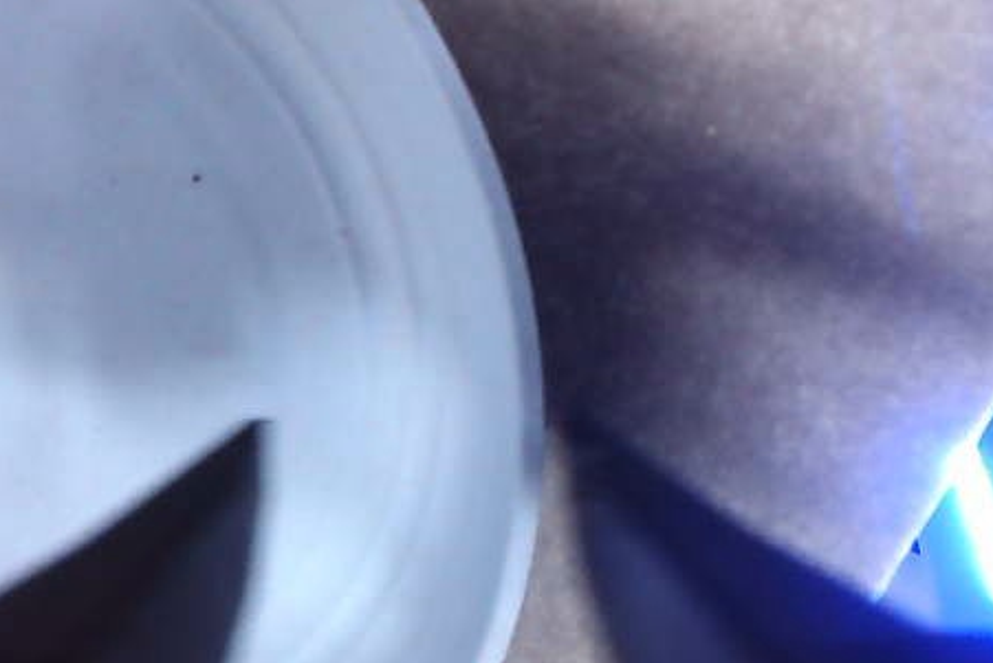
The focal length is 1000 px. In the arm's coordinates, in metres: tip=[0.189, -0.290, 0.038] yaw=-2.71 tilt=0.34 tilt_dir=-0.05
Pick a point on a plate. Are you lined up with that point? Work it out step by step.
Plate: pixel (100, 168)
Where the gripper would land: (469, 421)
Gap right in the picture ~ -0.056 m
Gap up in the picture ~ 0.036 m
Picture right, in the arm's axes = (cos(yaw), sin(yaw)) = (cos(-2.71), sin(-2.71)) = (-0.908, -0.418)
Picture up, in the arm's axes = (-sin(yaw), cos(yaw)) = (0.418, -0.908)
Move = gap right * picture right + gap up * picture up = -0.056 * (-0.908, -0.418) + 0.036 * (0.418, -0.908) = (0.066, -0.009) m
Target = tip + move = (0.189, -0.290) + (0.066, -0.009) = (0.255, -0.299) m
Length of the move = sqrt(0.066**2 + (-0.009)**2) = 0.067 m
Lined up (within 0.02 m)? 0.067 >= 0.02, so no
